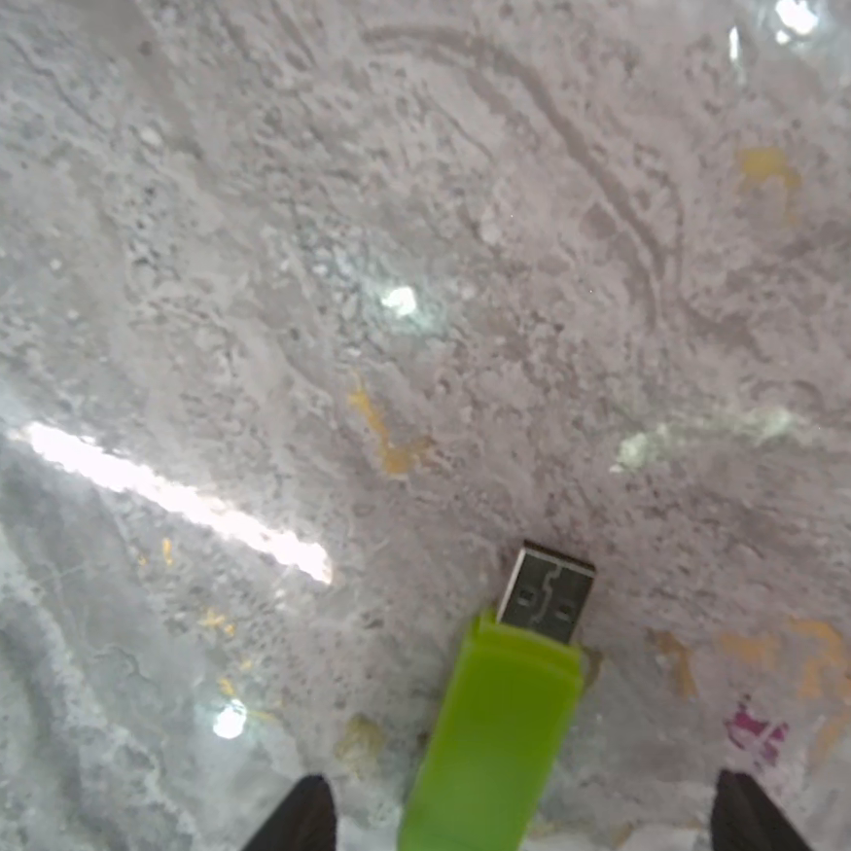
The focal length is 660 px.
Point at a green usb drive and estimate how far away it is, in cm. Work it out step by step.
Pixel: (494, 757)
Edges: (442, 702), (560, 743)
Apparent size = √((560 − 442)² + (743 − 702)²) = 125 px
Physical size ≈ 1.8 cm
Distance = focal length × physical size / apparent size = 660 × 1.8 / 125 = 9.5 cm
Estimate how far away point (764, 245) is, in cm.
9.1
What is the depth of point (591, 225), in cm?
9.0
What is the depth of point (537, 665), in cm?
9.6
